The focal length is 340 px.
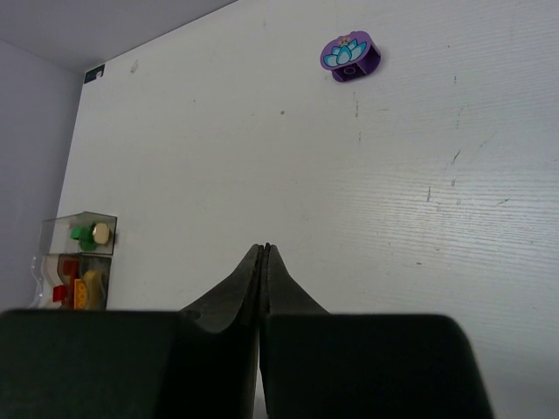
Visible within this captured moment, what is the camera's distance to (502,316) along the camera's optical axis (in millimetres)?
285

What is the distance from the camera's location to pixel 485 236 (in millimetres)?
302

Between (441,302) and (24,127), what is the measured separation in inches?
39.64

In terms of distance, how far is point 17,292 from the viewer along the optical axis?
85.7 cm

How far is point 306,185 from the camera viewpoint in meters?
0.427

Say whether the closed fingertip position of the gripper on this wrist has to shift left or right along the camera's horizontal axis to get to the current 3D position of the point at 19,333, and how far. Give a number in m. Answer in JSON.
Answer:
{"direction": "left", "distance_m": 0.018}

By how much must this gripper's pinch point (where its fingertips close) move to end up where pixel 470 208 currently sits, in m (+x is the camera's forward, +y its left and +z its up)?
(0.164, -0.182, 0.022)

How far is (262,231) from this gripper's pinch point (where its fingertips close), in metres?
0.309

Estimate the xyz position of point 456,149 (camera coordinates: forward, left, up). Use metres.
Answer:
(0.329, -0.171, 0.063)

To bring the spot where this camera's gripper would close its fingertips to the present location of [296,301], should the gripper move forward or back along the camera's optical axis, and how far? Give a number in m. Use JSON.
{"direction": "back", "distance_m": 0.064}

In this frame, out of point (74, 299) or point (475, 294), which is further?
point (74, 299)

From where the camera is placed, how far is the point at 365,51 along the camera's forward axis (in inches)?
14.65

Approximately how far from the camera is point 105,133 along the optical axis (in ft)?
2.597

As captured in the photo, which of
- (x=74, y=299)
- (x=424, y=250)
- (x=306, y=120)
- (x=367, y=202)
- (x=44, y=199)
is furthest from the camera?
(x=44, y=199)

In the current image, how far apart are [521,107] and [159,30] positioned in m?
0.665

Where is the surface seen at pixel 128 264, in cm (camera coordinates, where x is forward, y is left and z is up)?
(64.1, 28.4, -9.3)

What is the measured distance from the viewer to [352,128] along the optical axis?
1.319 feet

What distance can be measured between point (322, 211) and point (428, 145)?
13.5 cm

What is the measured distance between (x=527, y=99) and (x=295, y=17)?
1.073ft

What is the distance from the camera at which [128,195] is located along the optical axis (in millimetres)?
681

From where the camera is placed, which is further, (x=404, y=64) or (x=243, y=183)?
(x=243, y=183)

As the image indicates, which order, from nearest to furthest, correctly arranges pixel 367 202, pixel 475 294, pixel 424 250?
1. pixel 475 294
2. pixel 424 250
3. pixel 367 202

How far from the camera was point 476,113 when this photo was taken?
324 millimetres

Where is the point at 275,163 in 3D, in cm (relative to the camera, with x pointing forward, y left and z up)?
(46.4, 0.6, 6.9)

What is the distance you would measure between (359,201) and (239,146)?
21.5cm

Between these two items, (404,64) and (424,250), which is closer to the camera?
(424,250)

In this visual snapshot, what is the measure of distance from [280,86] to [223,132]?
119 mm
